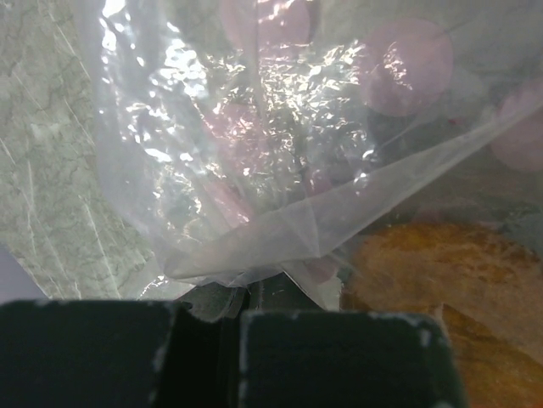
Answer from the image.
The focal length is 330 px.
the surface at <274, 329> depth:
32 mm
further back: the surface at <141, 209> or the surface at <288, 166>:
the surface at <141, 209>
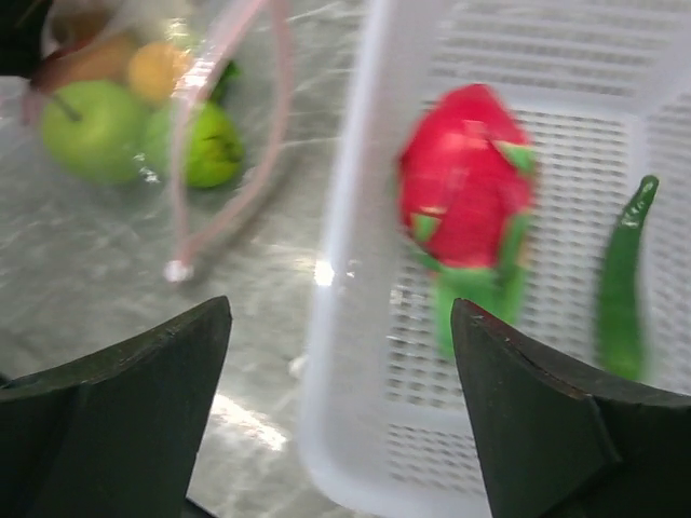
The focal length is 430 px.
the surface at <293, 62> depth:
392 mm
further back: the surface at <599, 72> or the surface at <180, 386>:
the surface at <599, 72>
